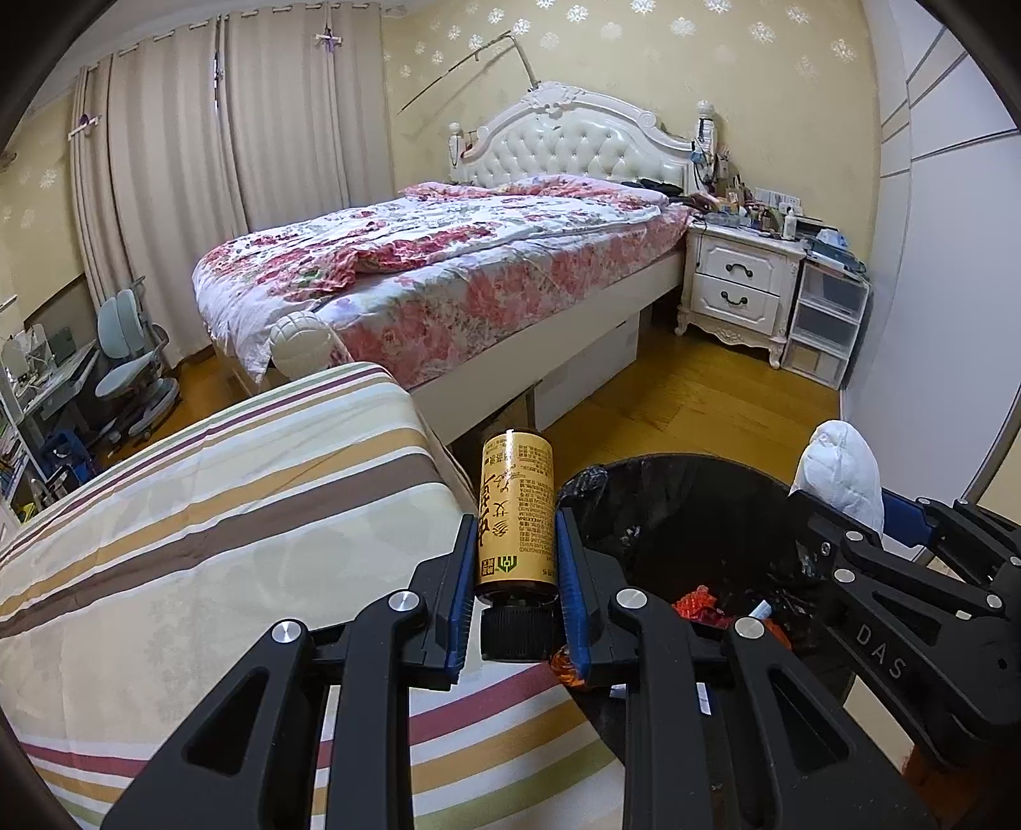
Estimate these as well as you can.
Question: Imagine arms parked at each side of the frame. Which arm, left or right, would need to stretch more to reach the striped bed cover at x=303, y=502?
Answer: right

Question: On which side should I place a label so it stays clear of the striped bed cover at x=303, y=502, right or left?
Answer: right

